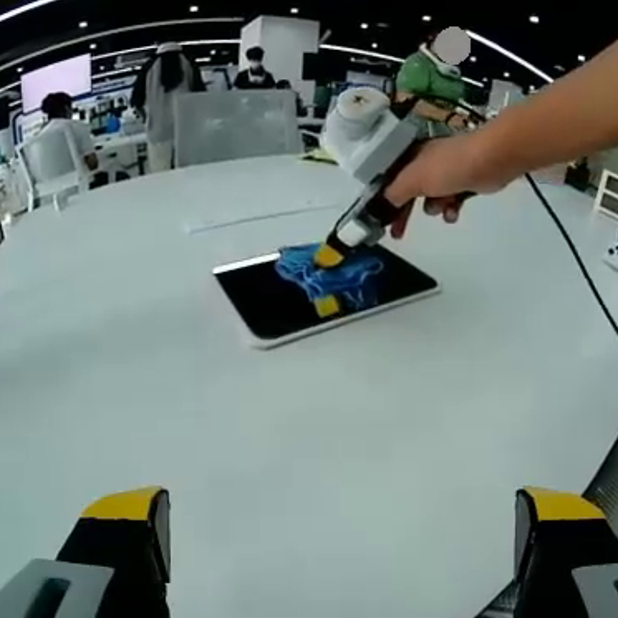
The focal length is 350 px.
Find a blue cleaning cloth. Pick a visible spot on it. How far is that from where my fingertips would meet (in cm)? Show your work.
Where the fingertips would meet: at (326, 473), depth: about 12.4 cm
Blue cleaning cloth: at (348, 280), depth: about 39.3 cm
Forward = object depth - fingertip depth = 39.3 - 12.4 = 26.9 cm
Right of the fingertips: about 2.0 cm
Down from the fingertips: about -11.5 cm
Straight-line distance = sqrt(forward^2 + right^2 + down^2) = sqrt(26.9^2 + 2.0^2 + (-11.5)^2) = 29.3 cm
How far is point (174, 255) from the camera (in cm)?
46.0
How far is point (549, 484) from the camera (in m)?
0.211
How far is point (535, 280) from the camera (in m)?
0.468
